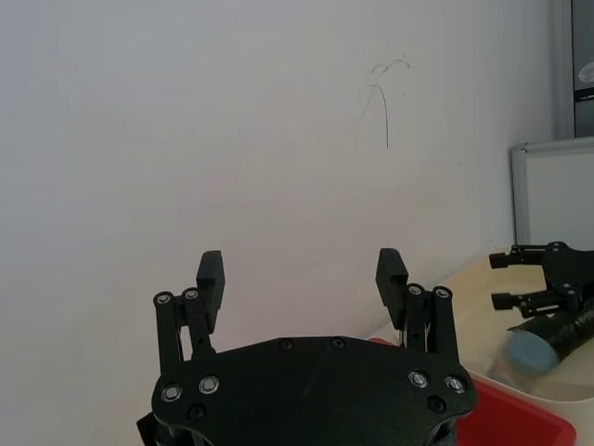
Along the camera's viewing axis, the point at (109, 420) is 422 mm out.
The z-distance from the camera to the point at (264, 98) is 500 mm.
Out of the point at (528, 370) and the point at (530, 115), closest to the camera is the point at (528, 370).
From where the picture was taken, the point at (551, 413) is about 334 mm away.
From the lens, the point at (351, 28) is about 577 mm away.
